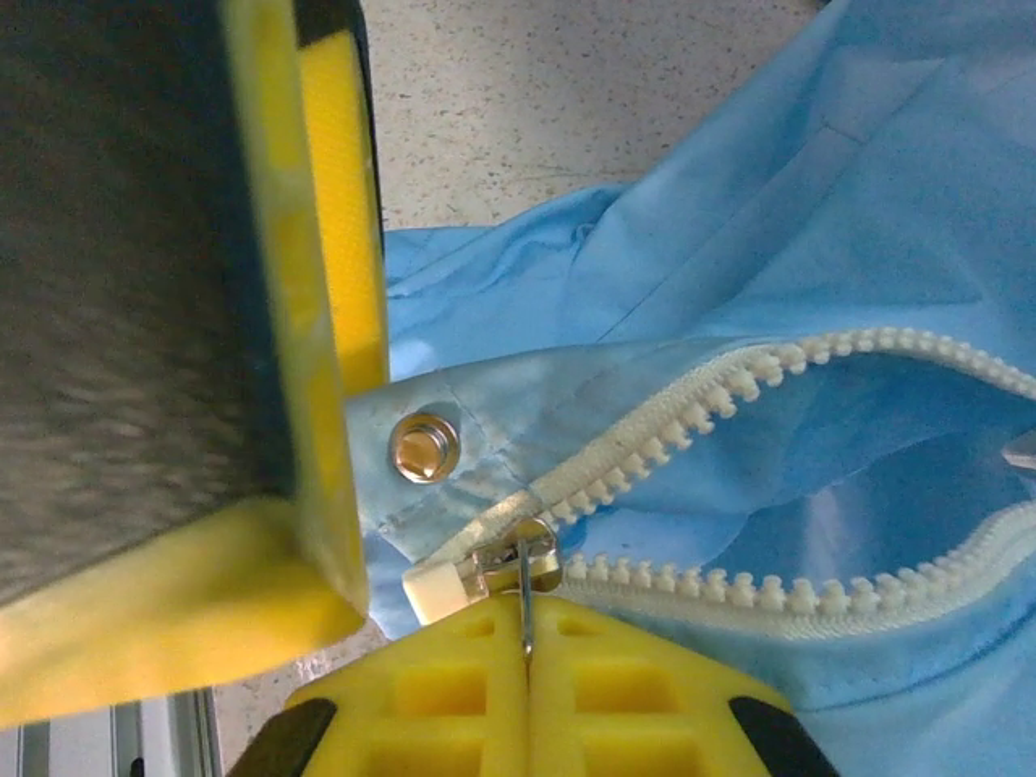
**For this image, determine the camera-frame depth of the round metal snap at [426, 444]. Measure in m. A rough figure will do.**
0.11

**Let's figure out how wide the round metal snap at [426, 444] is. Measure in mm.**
12

